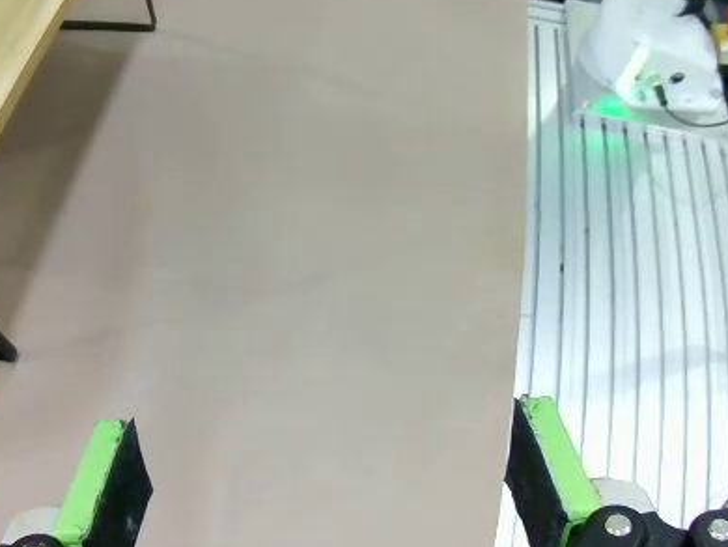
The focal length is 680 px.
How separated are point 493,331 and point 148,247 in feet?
0.983

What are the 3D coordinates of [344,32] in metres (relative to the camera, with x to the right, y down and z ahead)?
(-0.018, -0.261, 0.706)

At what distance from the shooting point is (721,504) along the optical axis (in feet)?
2.028

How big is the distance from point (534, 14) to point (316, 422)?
0.755 meters

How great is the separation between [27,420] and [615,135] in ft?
2.520

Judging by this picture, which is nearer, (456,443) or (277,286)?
(456,443)

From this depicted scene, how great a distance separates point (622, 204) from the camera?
0.800m

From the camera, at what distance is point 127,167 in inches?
23.75

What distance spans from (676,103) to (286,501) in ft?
2.384

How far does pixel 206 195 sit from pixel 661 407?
516 mm

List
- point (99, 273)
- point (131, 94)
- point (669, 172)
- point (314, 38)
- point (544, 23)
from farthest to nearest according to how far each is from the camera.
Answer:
point (544, 23) > point (669, 172) > point (314, 38) > point (131, 94) > point (99, 273)

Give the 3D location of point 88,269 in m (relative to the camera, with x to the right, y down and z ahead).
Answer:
(-0.235, -0.001, 0.548)

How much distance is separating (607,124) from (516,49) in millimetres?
229

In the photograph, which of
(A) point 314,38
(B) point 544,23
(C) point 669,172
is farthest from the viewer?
(B) point 544,23

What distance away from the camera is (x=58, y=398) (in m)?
0.491

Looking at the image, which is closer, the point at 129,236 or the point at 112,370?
the point at 112,370

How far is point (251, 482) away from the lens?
475 mm

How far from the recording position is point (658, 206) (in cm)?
80.1

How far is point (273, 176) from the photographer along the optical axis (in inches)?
23.87

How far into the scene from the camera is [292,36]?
69.8 cm

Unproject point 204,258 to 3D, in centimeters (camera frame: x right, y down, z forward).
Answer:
(-13.4, -1.2, 56.2)

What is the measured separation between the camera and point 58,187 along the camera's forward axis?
0.588 metres

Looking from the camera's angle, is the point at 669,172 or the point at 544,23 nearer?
the point at 669,172
